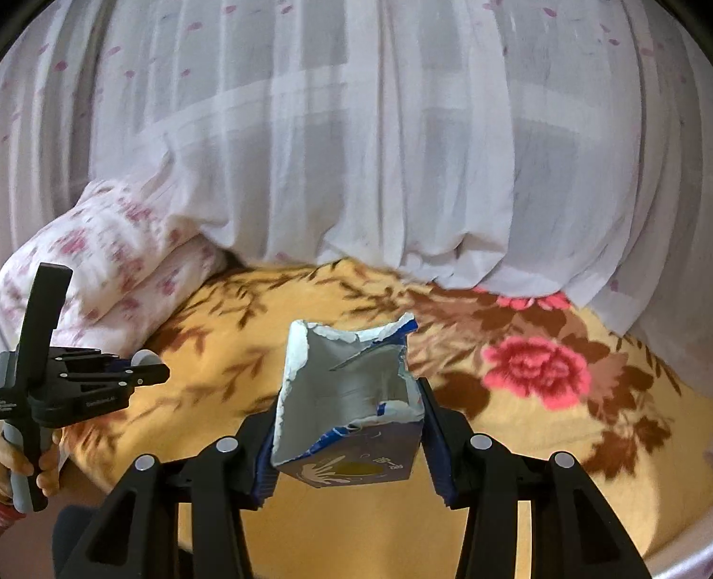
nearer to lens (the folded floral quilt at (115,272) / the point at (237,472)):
The point at (237,472).
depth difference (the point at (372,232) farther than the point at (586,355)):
22.5cm.
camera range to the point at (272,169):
61.7cm.
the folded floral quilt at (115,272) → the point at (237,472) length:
53.2cm.
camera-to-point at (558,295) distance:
55.5cm.
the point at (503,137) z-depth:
46.1cm.
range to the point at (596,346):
41.5cm.
